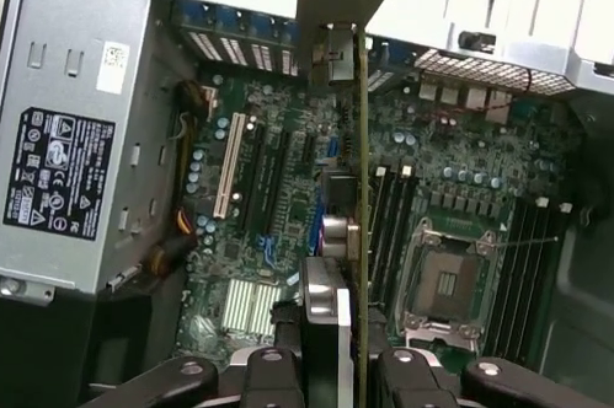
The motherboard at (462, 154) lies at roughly 407 millimeters from the camera.
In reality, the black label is 49 millimeters wide.
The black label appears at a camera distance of 255 millimeters.
